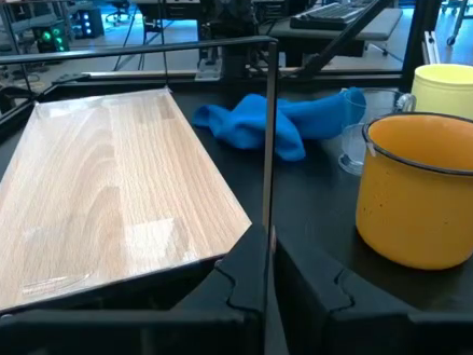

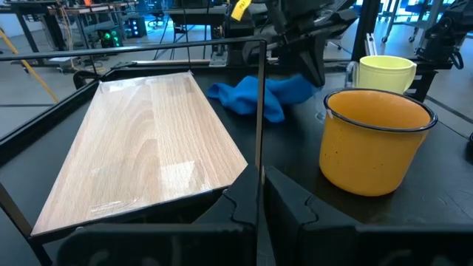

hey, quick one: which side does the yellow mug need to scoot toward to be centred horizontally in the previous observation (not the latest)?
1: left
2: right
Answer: 1
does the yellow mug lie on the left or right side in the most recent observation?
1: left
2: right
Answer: 2
